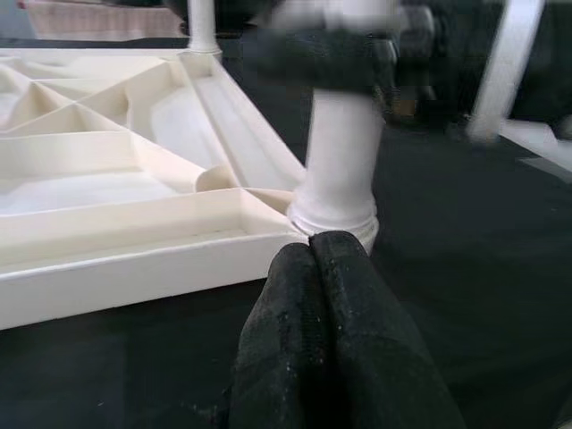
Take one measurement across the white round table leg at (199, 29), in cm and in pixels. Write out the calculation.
True span ≈ 3.9 cm
Opposite edges: (189, 30), (215, 29)
Span in pixels = √((215 − 189)² + (30 − 29)²) = 26 px
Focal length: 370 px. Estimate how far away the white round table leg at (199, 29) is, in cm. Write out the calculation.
Distance = focal length × true span / span in pixels = 370 × 3.9 / 26 = 55.5 cm
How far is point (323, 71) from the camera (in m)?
0.145
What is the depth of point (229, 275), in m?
0.205
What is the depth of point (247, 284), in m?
0.214
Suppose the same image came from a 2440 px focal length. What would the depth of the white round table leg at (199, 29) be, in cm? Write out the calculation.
Distance = focal length × true span / span in pixels = 2440 × 3.9 / 26 = 366.0 cm
